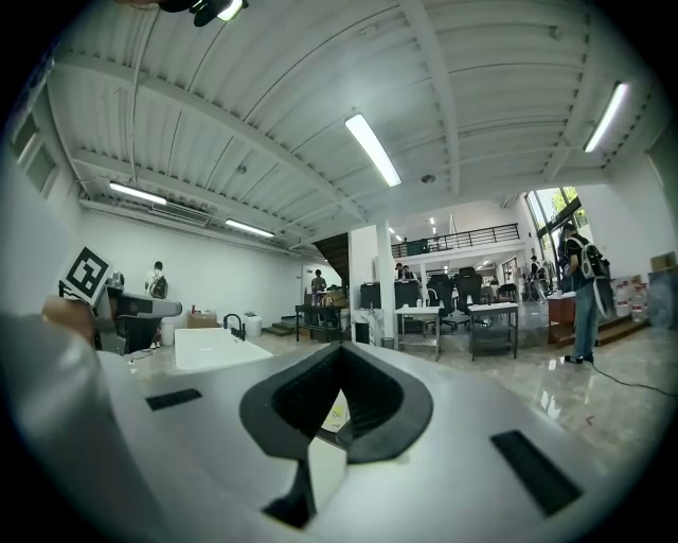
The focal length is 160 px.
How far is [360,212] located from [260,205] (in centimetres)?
229.3

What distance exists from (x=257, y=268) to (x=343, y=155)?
179.16 inches

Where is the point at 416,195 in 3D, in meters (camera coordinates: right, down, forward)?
(1.593, -1.469, 3.011)

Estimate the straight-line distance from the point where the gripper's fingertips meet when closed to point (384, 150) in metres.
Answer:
2.077

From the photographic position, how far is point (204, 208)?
3.042 m

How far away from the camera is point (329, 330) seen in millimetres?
3738

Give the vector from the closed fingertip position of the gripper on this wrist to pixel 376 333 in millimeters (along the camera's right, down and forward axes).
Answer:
(680, 1203, 2712)

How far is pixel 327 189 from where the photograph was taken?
2.619 metres

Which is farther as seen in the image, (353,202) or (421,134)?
(353,202)

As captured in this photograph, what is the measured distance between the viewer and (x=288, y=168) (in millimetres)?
2005

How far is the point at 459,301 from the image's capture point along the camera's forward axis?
2.839 meters

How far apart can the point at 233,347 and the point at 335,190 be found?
284.9cm

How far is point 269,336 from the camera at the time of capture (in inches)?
163.54

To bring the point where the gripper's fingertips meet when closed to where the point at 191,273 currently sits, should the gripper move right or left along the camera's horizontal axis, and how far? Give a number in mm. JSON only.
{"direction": "left", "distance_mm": 4137}

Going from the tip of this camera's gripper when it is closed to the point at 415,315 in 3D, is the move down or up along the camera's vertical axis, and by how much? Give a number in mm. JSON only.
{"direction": "down", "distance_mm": 830}

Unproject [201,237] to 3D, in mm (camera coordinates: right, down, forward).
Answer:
(-4068, -852, 3814)

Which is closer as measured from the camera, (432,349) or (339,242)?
(432,349)

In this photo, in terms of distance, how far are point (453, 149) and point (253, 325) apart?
18.650 ft

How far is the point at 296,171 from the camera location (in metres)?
2.072

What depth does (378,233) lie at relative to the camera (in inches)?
139.33

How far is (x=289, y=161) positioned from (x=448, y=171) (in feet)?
8.424

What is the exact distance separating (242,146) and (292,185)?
1112 mm

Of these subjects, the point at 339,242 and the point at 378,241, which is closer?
the point at 378,241

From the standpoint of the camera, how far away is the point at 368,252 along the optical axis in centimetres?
487.5

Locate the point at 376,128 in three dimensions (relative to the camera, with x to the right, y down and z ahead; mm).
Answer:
(448, -1702, 1609)

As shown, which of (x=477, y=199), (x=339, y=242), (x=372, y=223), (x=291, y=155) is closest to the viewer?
(x=291, y=155)

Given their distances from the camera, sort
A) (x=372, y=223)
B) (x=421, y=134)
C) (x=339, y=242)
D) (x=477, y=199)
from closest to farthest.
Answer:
1. (x=421, y=134)
2. (x=477, y=199)
3. (x=372, y=223)
4. (x=339, y=242)
